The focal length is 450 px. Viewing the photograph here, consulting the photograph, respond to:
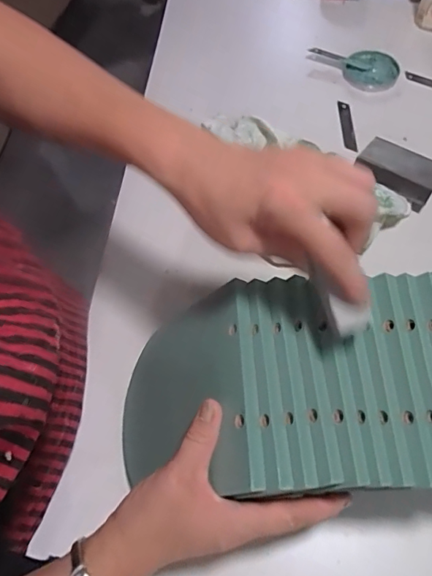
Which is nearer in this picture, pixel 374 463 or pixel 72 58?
pixel 374 463

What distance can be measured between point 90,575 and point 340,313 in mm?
222

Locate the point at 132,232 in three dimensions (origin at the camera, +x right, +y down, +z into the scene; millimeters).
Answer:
(-97, -67, 540)

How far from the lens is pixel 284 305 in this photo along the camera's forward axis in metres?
0.34

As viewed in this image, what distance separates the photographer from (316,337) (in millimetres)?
326

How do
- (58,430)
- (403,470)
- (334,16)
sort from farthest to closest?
(334,16) → (58,430) → (403,470)

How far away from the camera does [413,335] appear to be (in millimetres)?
320

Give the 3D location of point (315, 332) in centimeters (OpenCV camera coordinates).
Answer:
(7.3, 3.2, 32.8)

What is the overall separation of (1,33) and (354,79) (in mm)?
507

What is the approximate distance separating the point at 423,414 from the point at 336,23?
679mm

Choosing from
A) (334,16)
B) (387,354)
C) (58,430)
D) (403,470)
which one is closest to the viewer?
(403,470)

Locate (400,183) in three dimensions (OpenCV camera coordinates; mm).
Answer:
(219, -124, 512)

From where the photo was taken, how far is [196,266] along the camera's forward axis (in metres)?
0.52

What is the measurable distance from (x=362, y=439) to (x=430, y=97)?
54.9 cm

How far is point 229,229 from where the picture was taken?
26.9 cm

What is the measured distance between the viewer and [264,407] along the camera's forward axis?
309mm

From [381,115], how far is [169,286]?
419mm

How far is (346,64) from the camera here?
0.65 meters

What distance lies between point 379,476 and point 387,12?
30.15 inches

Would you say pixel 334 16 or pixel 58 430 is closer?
pixel 58 430

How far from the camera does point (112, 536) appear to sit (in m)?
0.31

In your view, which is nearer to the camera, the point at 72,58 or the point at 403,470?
the point at 403,470

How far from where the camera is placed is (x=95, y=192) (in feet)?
5.19
